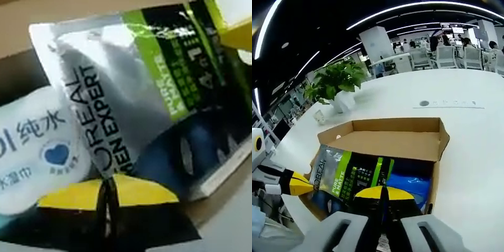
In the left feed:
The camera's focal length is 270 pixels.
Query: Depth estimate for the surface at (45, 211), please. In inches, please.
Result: 3.5
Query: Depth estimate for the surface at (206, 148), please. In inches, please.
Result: 6.6
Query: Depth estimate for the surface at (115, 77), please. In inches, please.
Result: 5.5
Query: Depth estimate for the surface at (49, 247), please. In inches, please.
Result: 2.8
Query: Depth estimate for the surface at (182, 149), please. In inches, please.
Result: 6.2
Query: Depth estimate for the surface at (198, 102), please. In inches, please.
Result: 6.6
